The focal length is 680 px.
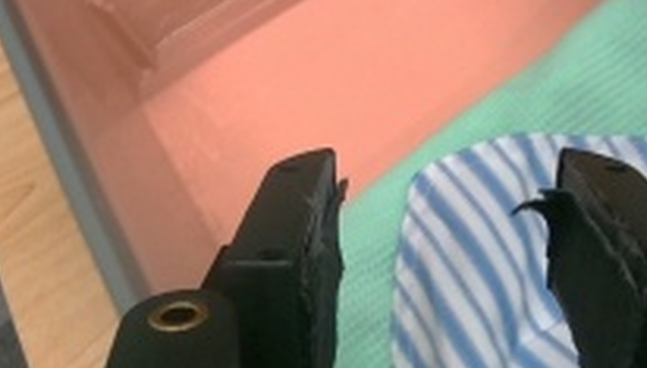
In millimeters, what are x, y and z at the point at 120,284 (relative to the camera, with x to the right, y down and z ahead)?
(-40, 20, 140)

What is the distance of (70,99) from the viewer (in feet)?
0.619

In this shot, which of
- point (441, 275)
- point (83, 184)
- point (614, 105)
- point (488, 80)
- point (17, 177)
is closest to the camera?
point (83, 184)

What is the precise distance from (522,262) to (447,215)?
0.081ft

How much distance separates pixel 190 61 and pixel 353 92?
7.0 cm

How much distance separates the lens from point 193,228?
0.736ft

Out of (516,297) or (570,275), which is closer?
(570,275)

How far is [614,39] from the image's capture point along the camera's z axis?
206 mm

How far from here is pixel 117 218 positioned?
0.156 meters

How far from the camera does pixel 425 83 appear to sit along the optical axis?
0.249 metres

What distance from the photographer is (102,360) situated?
233 millimetres

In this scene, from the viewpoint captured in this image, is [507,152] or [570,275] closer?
[570,275]

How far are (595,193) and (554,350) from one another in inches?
3.35

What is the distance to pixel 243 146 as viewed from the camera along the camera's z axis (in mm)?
256

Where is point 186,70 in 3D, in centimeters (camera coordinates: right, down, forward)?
(-5.3, -4.4, 27.9)

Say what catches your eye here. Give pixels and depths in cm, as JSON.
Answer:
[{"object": "striped cloth", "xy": [485, 360], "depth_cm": 16.3}, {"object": "pink bin", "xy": [249, 14], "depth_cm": 28.5}]

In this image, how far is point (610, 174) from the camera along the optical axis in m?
0.097

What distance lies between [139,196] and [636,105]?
0.146m
